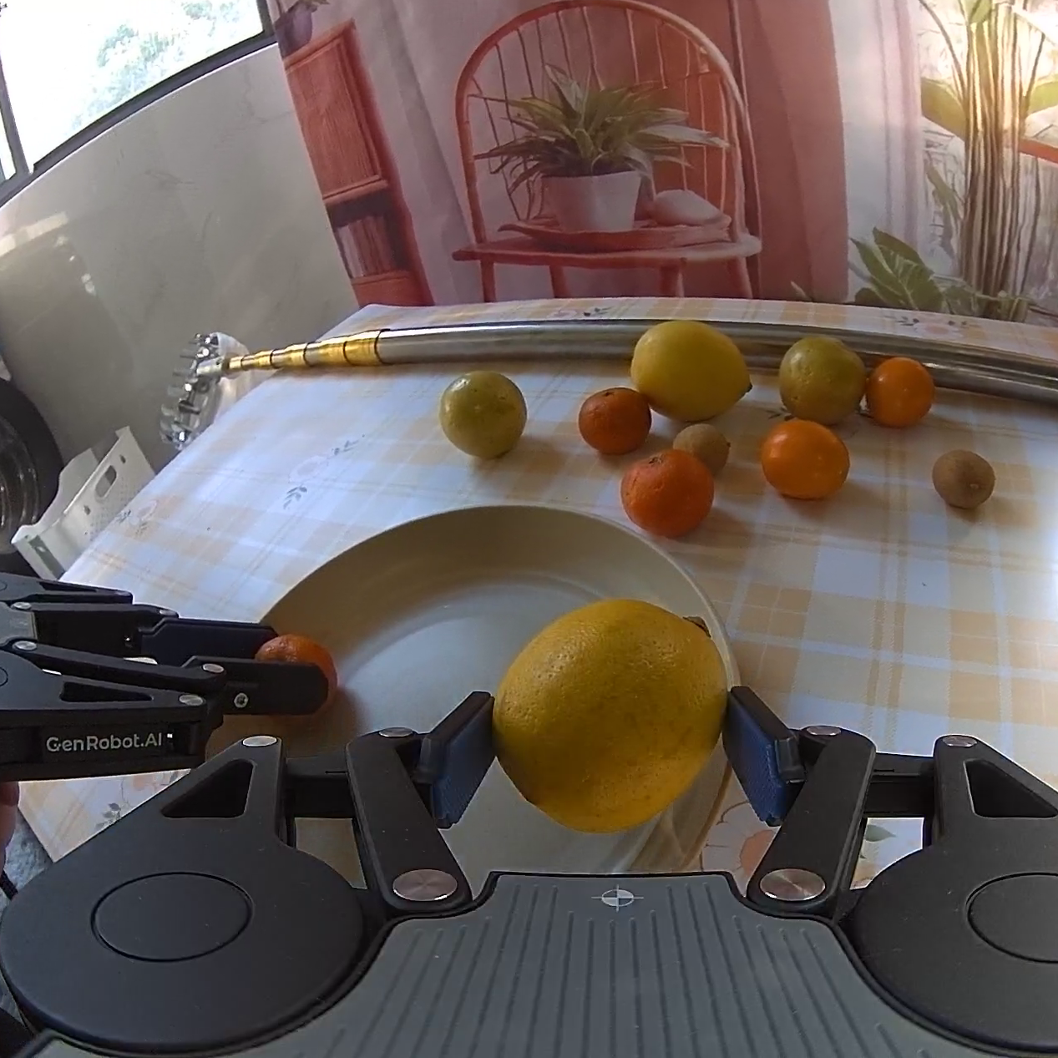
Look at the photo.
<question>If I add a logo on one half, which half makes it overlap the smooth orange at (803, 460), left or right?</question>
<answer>Right.</answer>
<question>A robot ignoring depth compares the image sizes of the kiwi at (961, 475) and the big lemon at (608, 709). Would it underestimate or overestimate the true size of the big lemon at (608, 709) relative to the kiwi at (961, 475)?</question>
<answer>Overestimate.</answer>
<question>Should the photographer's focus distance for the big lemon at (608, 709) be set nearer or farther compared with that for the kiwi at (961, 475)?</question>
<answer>Nearer.</answer>
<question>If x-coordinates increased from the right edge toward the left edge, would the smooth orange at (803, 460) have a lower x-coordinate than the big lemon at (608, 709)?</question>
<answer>Yes.</answer>
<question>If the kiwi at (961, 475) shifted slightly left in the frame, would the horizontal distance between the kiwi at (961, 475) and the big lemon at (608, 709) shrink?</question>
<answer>Yes.</answer>
